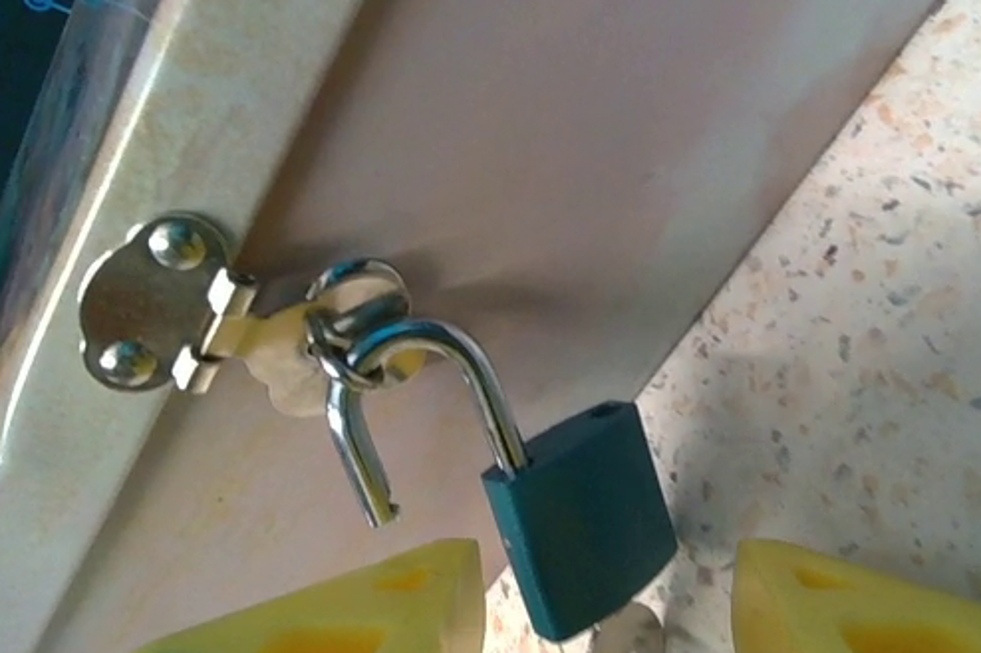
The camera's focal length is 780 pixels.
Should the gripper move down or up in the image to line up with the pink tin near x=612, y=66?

up

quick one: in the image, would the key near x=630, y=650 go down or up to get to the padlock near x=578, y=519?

up

